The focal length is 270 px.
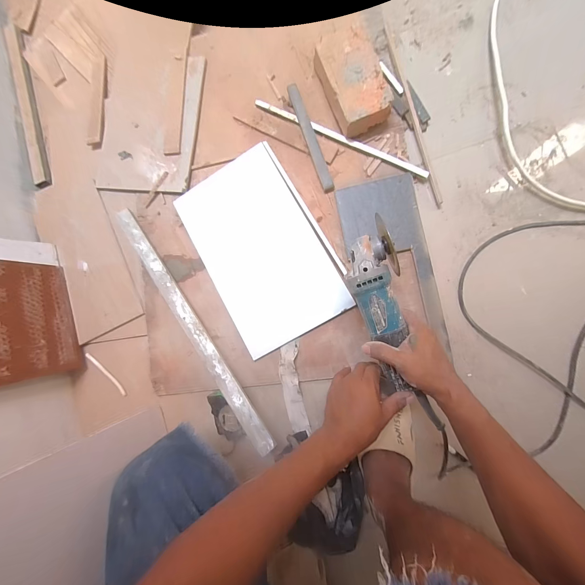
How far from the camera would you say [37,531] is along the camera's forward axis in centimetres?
38.1

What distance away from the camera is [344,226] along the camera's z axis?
55.0 cm

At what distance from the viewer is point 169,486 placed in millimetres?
346

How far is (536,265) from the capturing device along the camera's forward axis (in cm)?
50.0

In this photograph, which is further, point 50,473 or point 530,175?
point 530,175

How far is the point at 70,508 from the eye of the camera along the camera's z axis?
0.424 m

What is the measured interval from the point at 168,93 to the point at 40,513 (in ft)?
2.636

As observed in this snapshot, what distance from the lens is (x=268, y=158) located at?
1.899 ft

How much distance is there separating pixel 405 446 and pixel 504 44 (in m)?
0.757

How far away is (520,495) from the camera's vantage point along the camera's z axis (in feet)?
0.940

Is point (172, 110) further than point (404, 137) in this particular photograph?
Yes

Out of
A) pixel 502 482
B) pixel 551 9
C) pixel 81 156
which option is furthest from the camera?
pixel 81 156

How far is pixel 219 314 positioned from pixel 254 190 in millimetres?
276

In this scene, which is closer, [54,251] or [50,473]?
[50,473]

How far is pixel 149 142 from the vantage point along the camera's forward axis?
62.4 cm

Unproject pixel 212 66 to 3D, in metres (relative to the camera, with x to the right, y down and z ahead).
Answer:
(-0.179, -0.506, 0.614)

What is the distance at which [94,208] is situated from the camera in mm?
653

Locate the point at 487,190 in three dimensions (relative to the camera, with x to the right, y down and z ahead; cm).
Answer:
(36.8, -19.3, 51.8)

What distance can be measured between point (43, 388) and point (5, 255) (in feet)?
0.949

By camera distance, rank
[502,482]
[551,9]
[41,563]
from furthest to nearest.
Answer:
[551,9]
[41,563]
[502,482]

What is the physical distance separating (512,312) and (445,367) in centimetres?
25.4

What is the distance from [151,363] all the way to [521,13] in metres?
1.018

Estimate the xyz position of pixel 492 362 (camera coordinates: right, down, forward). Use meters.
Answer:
(0.371, 0.130, 0.509)
